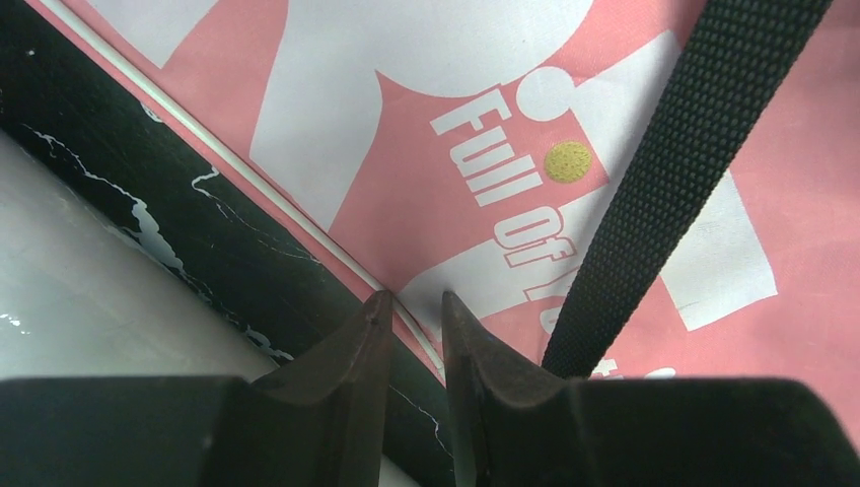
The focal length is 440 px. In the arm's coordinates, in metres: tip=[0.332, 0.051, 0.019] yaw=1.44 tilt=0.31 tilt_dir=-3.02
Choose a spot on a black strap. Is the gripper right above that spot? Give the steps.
Black strap: at (750, 32)
Going straight down, the gripper lands at: (415, 299)
Error right in the image: about 0.071 m
Error up in the image: about 0.085 m
Image right, in the arm's axes = (cos(yaw), sin(yaw)) = (cos(1.44), sin(1.44)) = (0.130, 0.991)
Image up, in the arm's axes = (-sin(yaw), cos(yaw)) = (-0.991, 0.130)
Move = error right * image right + error up * image up = 0.071 * (0.130, 0.991) + 0.085 * (-0.991, 0.130) = (-0.075, 0.081) m
Target = tip + move = (0.332, 0.051) + (-0.075, 0.081) = (0.257, 0.132) m
Length of the move = sqrt((-0.075)^2 + 0.081^2) = 0.110 m
Lined up (within 0.02 m)? 0.110 >= 0.02, so no
